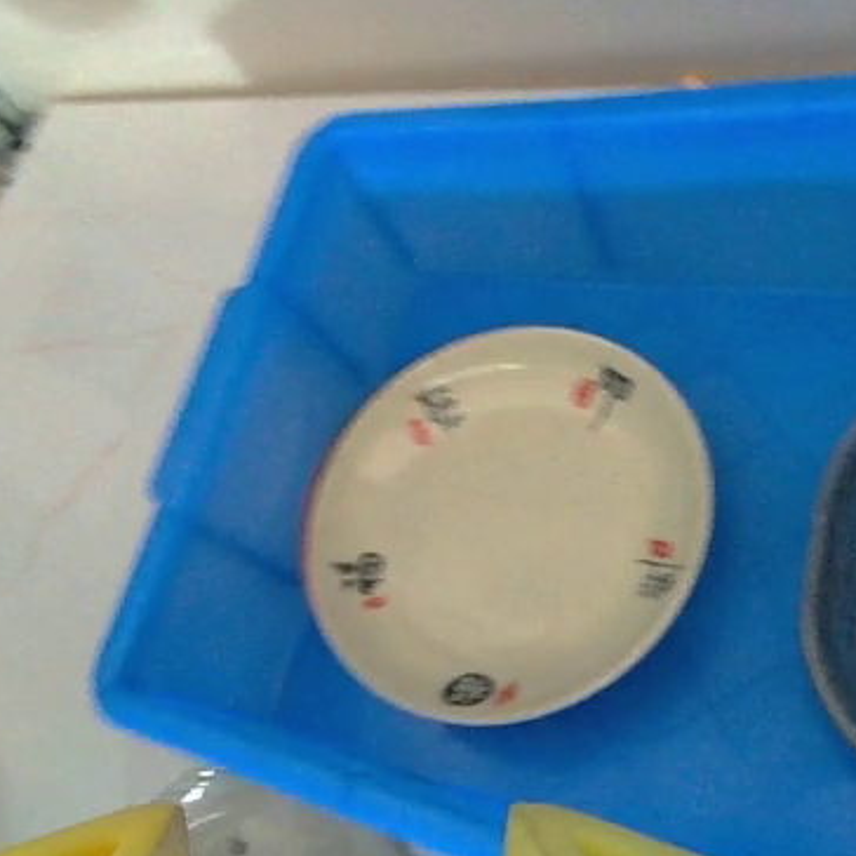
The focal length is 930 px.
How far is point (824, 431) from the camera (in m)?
0.320
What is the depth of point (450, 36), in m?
0.444
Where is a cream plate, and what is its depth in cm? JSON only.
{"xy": [513, 504], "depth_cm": 34.7}
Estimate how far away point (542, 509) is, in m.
0.340
